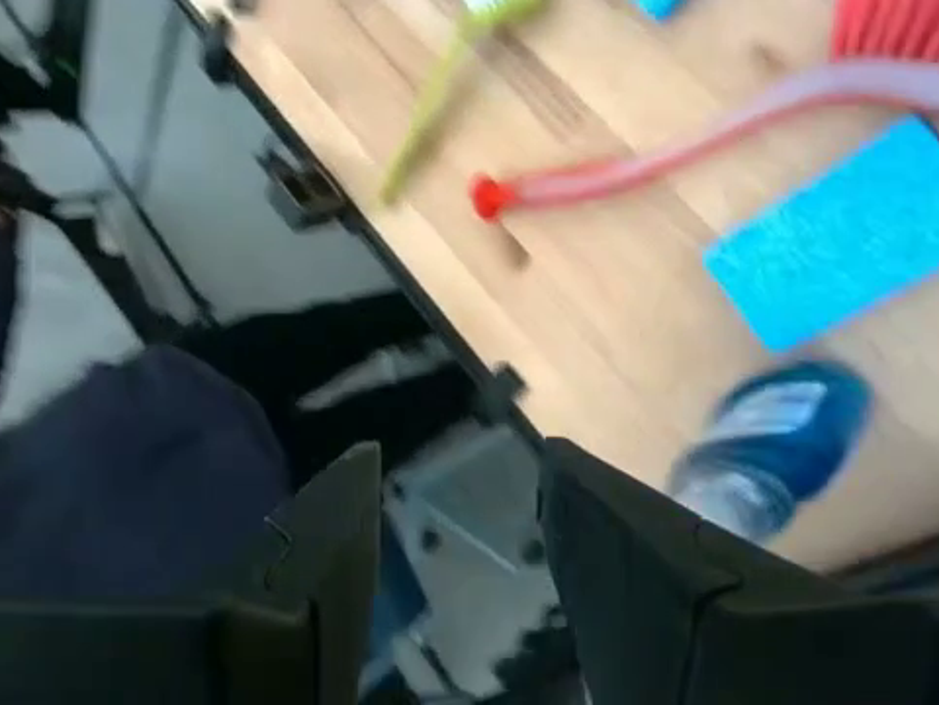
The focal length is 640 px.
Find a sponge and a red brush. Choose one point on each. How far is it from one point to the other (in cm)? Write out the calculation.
Sponge: at (900, 214), depth ≈ 26.6 cm
Red brush: at (922, 49), depth ≈ 24.0 cm
Difference across the image ≈ 5.8 cm
Depth difference = 26.6 − 24.0 = 2.6 cm
Total distance = √(difference across the image² + depth difference²) = √(5.8² + 2.6²) = 6.4 cm
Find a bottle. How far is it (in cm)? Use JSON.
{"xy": [765, 461], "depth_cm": 24.8}
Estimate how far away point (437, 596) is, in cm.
194.8
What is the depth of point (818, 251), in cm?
29.2
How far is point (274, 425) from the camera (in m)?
0.873
